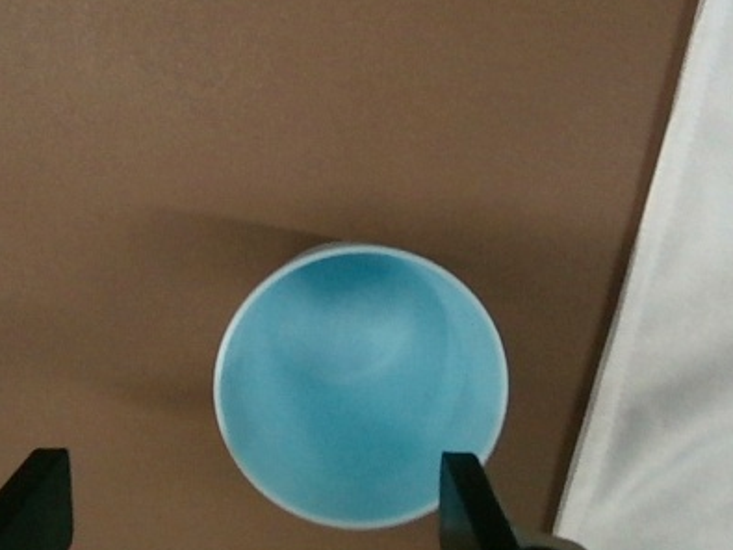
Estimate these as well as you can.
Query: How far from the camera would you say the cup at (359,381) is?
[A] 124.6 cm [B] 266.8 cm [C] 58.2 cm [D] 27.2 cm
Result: [D]
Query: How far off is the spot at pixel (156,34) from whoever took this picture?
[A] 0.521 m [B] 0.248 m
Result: [B]
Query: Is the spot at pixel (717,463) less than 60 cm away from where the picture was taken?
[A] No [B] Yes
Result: [B]
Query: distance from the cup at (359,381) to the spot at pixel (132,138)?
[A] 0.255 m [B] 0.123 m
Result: [B]
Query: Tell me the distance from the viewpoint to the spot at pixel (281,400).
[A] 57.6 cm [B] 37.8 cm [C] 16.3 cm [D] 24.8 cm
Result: [D]
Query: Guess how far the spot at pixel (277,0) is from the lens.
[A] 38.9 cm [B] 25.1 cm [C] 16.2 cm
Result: [B]
